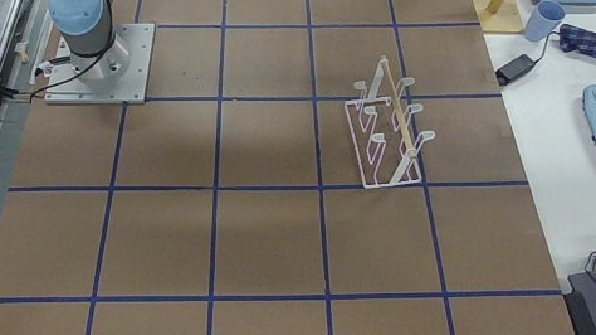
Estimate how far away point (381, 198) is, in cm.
104.4
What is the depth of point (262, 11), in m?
1.317
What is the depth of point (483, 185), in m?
1.057
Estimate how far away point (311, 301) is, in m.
0.940
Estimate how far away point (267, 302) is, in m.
0.937
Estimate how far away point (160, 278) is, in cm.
96.3
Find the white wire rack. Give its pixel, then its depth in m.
(387, 142), 1.118 m
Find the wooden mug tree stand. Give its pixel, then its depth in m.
(494, 11), 1.397 m
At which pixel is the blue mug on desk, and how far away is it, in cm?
(546, 17), 129.5 cm
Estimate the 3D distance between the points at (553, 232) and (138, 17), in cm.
119.1
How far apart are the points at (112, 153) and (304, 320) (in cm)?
57.8
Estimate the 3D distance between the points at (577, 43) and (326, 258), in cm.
98.0
